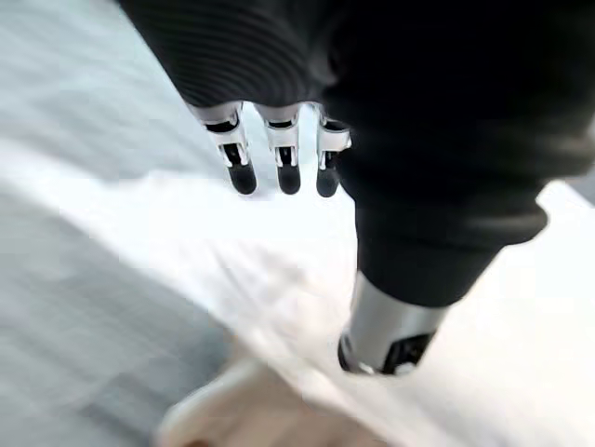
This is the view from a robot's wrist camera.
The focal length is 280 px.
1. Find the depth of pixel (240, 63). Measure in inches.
2.5
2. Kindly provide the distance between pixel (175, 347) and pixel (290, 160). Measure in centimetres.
51.9
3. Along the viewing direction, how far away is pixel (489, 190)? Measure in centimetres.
4.8
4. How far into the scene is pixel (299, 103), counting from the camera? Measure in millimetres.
77
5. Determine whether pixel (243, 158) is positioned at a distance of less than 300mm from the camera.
Yes
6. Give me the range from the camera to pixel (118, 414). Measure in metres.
0.453
